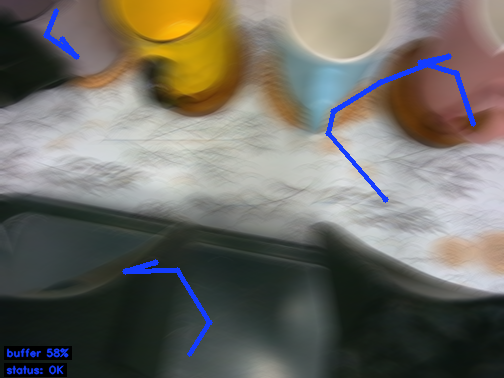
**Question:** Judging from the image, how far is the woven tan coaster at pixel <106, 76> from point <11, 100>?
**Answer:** ~4 inches

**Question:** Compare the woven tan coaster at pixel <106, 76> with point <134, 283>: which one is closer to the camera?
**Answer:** point <134, 283>

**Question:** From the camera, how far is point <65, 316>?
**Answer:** ~2 inches

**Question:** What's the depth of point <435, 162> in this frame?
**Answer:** ~11 inches

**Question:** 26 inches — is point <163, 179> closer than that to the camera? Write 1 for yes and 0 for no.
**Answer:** 1

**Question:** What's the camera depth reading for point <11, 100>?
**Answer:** ~8 inches

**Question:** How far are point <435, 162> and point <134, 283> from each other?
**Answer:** ~11 inches

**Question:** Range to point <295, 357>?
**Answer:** ~10 inches

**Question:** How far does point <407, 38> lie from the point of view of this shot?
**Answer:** ~12 inches

